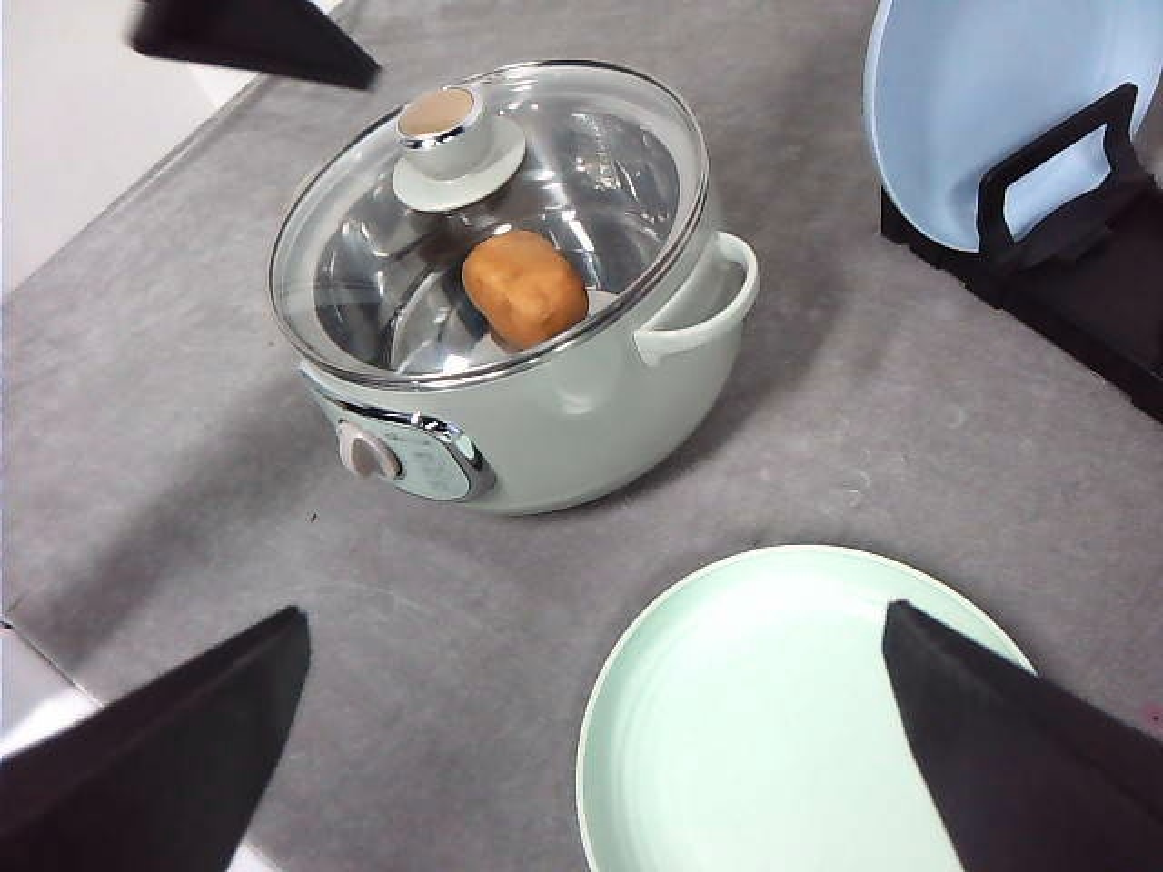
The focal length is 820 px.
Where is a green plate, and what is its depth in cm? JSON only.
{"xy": [745, 745], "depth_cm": 36.9}
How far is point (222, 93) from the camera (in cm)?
87.6
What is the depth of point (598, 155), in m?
0.493
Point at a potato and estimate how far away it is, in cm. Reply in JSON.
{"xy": [522, 286], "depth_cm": 45.0}
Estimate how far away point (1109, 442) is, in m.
0.414
